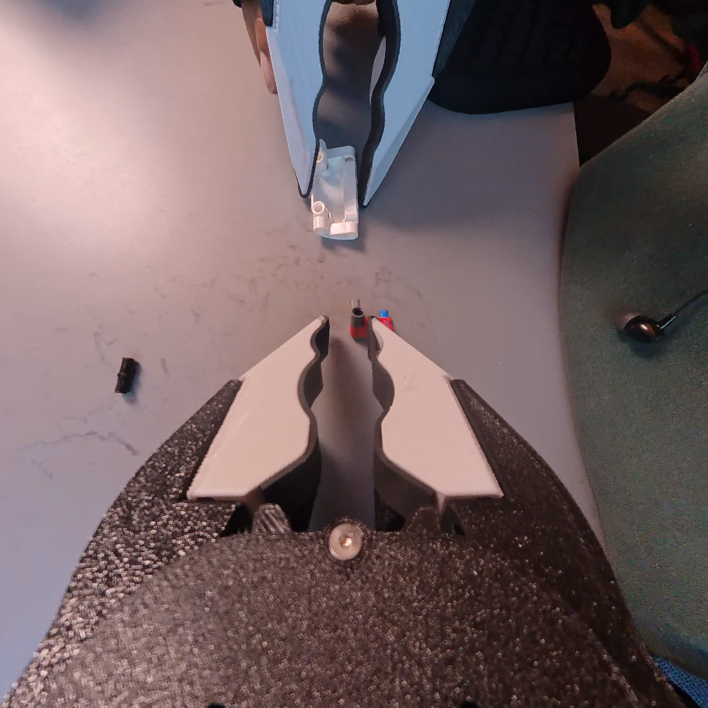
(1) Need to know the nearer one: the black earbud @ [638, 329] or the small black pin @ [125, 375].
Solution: The small black pin
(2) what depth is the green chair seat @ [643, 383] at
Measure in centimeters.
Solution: 15.9 cm
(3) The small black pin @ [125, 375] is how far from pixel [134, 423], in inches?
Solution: 0.9 in
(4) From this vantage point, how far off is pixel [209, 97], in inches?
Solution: 6.7 in
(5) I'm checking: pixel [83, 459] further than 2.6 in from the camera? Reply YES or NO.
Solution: YES
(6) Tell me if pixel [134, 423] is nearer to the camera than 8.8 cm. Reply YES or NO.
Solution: NO
